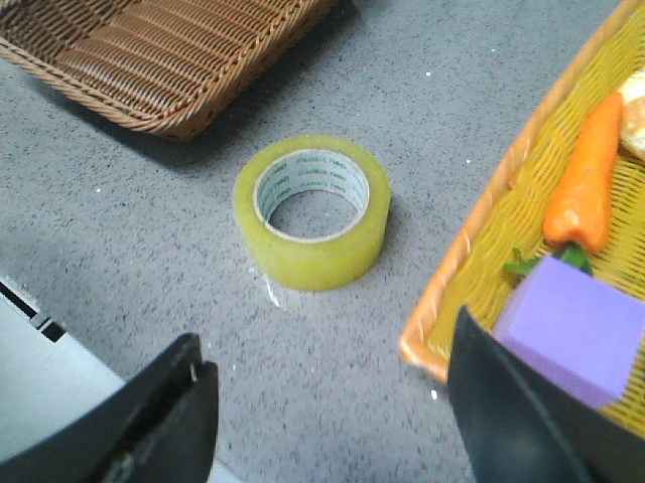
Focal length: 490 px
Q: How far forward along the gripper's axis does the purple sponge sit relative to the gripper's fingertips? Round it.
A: 0.13 m
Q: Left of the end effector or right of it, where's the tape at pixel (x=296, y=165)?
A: left
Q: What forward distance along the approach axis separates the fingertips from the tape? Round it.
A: 0.27 m
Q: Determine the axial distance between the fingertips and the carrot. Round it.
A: 0.22 m
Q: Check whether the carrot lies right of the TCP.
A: yes
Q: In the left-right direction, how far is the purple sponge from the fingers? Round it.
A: right 0.13 m
